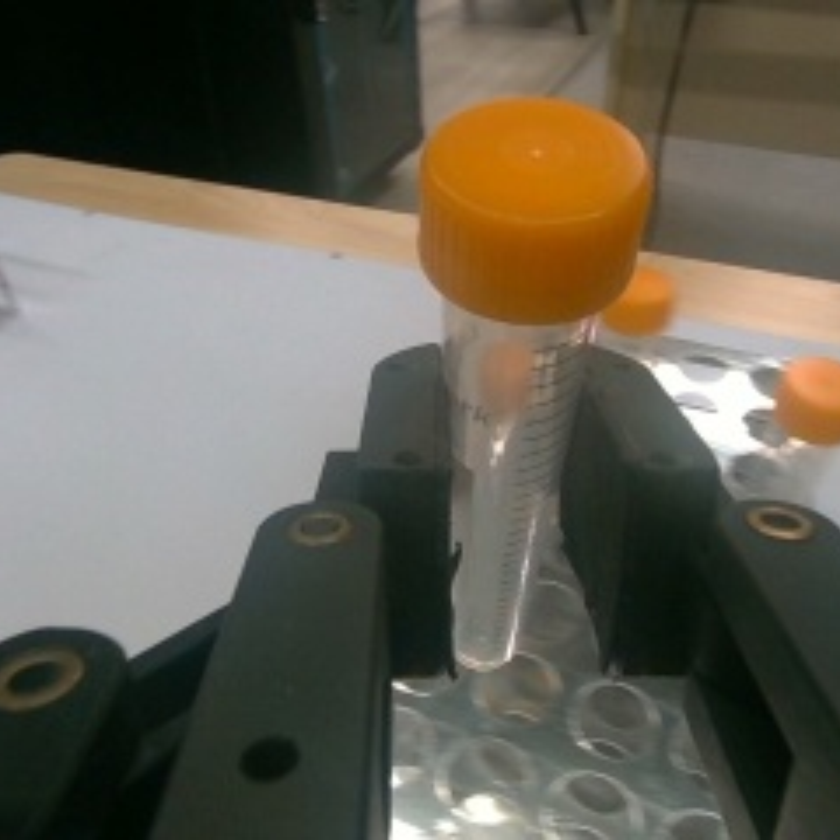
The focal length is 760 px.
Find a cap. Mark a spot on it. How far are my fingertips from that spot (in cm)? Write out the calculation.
Where the fingertips would meet: at (510, 464), depth ≈ 11.2 cm
Cap: at (537, 239), depth ≈ 6.4 cm
Ahead = object depth − fingertip depth = 6.4 − 11.2 = -4.8 cm
Right of the fingertips ≈ -0.1 cm
Down from the fingertips ≈ -2.2 cm
Straight-line distance = √(ahead² + right² + down²) = √((-4.8)² + (-0.1)² + (-2.2)²) = 5.3 cm
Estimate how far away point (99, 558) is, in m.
0.308
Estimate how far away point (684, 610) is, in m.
0.082
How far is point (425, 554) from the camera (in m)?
0.080
